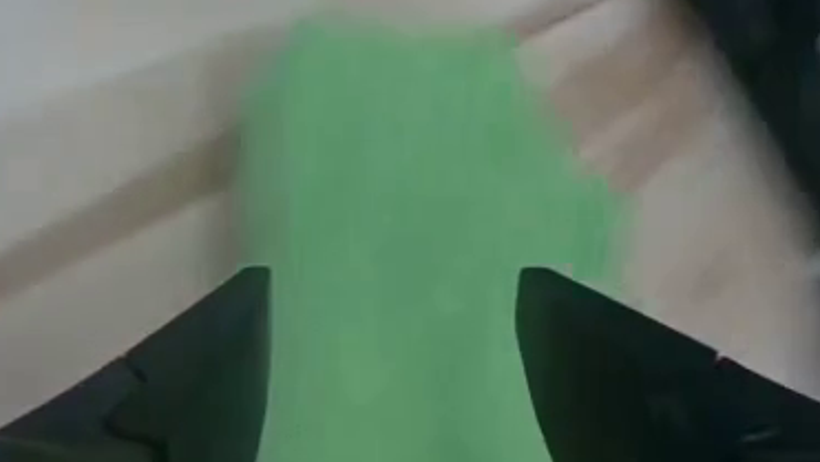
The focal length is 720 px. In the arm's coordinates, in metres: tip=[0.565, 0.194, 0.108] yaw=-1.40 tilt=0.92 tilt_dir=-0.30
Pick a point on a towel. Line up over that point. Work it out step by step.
Towel: at (416, 255)
Where the gripper would land: (152, 381)
Gap right in the picture ≈ 0.083 m
Gap up in the picture ≈ 0.048 m
Picture right, in the arm's axes = (cos(yaw), sin(yaw)) = (cos(-1.40), sin(-1.40)) = (0.170, -0.985)
Picture up, in the arm's axes = (-sin(yaw), cos(yaw)) = (0.985, 0.170)
Move = gap right · picture right + gap up · picture up = 0.083 · (0.170, -0.985) + 0.048 · (0.985, 0.170) = (0.061, -0.074) m
New position = tip + move = (0.565, 0.194) + (0.061, -0.074) = (0.626, 0.120) m
Length of the move = √(0.061² + (-0.074)²) = 0.096 m
Lined up to begin with (within 0.02 m)? 0.096 ≥ 0.02, so no
